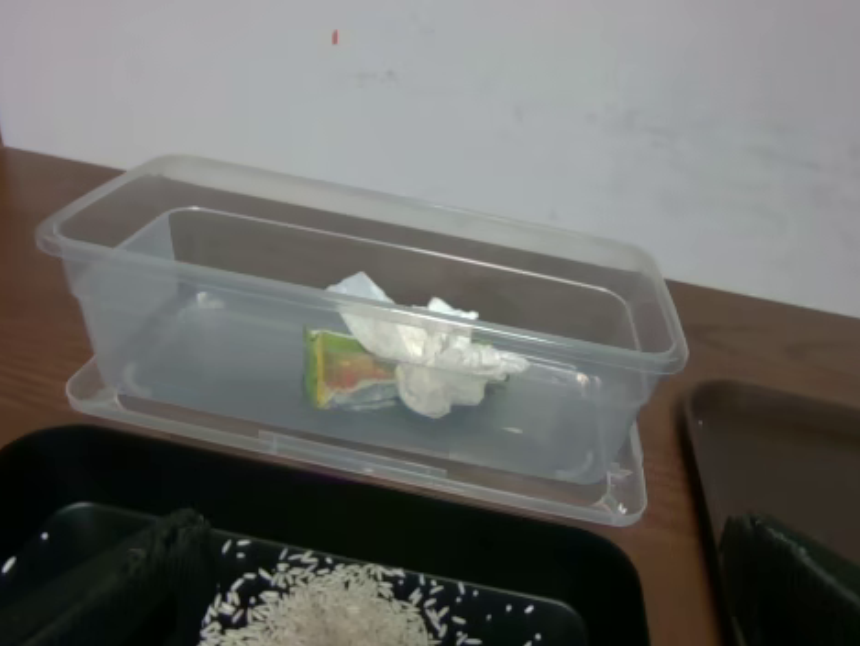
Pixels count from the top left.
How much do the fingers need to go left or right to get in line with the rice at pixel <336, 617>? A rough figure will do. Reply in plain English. 5 centimetres to the left to line up with the rice at pixel <336, 617>.
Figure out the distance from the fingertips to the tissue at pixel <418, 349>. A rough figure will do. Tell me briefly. Something like 20 centimetres.
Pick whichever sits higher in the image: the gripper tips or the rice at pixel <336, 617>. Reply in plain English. The gripper tips are higher in the image.
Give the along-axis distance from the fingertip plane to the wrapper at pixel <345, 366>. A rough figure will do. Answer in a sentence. It's 20 centimetres.
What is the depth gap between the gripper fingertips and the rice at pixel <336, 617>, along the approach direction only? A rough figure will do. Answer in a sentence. That'd be 10 centimetres.
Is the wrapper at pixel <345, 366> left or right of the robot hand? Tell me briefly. Left for the wrapper at pixel <345, 366>.
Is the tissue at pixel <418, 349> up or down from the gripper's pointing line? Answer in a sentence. To aim directly at the tissue at pixel <418, 349>, the end effector must shift, in its own frame, down.
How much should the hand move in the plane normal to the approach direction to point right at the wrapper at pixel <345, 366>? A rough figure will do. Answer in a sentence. To center the wrapper at pixel <345, 366> on the tool axis, the gripper moves 6 centimetres to the left and 8 centimetres down.
